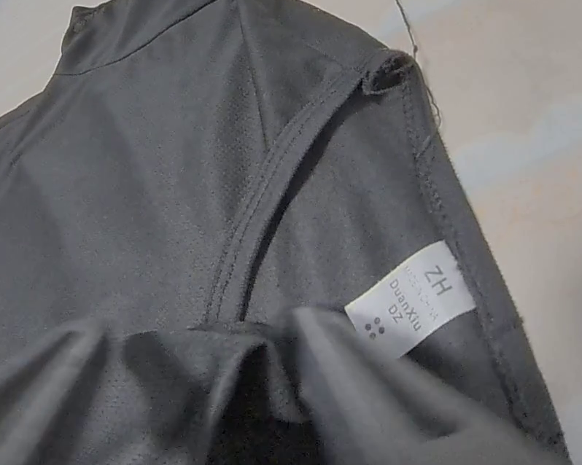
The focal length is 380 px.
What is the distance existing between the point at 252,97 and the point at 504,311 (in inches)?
4.58

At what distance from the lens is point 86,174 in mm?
176

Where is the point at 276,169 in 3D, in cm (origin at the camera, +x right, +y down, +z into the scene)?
(-0.5, -2.1, 12.8)

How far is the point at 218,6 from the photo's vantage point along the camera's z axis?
18.9cm

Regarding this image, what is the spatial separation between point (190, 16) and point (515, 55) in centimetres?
17.7

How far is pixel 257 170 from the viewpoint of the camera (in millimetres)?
136

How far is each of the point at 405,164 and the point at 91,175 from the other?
0.486 ft

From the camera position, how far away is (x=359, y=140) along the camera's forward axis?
0.13 meters

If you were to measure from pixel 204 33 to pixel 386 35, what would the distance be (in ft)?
0.34

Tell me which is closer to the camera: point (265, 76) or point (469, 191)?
point (469, 191)

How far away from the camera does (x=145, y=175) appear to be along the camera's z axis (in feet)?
0.52

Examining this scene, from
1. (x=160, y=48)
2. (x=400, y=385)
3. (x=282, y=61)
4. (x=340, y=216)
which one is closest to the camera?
(x=400, y=385)

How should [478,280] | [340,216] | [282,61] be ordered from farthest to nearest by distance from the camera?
[282,61], [340,216], [478,280]

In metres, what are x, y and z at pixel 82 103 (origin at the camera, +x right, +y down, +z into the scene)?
(-0.133, -0.080, 0.208)

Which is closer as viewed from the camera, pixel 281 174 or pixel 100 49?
pixel 281 174

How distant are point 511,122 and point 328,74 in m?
0.07

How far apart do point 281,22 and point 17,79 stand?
0.35m

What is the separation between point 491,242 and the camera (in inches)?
4.06

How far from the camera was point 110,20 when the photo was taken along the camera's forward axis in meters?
0.25

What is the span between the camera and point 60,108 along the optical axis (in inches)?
8.57

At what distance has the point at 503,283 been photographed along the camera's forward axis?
97 mm

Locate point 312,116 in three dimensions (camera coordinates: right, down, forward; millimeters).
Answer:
(8, -39, 129)

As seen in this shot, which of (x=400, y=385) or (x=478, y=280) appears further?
(x=478, y=280)
